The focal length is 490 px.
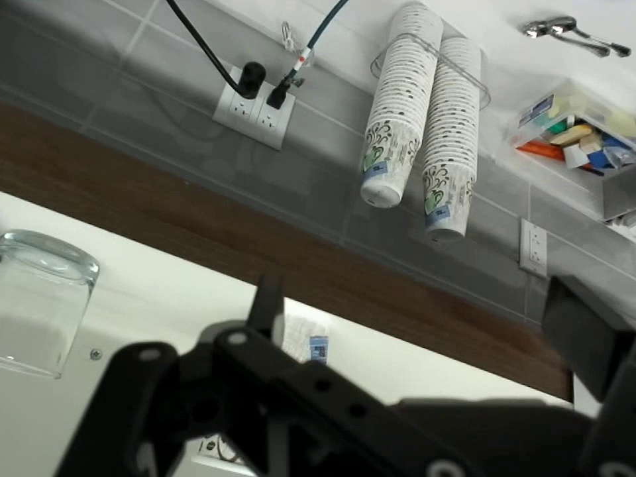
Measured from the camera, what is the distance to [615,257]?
1.079 m

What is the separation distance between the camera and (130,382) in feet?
0.321

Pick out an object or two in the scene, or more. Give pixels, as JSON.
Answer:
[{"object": "glass tumbler", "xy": [27, 297]}]

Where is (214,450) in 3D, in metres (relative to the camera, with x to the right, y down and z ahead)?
(-0.079, 0.163, 0.371)

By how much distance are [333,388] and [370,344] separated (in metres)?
0.322

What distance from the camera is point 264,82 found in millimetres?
792

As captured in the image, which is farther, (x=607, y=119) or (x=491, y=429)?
(x=607, y=119)

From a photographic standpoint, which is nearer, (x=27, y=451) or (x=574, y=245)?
(x=27, y=451)

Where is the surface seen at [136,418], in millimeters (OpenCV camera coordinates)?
(-33, 32, 88)

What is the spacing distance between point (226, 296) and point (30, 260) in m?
0.135

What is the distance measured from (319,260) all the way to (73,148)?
7.18 inches

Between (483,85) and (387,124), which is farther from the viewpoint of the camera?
(483,85)

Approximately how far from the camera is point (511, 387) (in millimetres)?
438

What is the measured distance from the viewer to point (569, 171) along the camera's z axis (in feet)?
3.527

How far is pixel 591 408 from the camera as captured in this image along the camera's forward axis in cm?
41.7

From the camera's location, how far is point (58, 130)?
1.021 feet

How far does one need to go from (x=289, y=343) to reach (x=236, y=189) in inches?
16.56

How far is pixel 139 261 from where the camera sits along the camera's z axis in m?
0.341
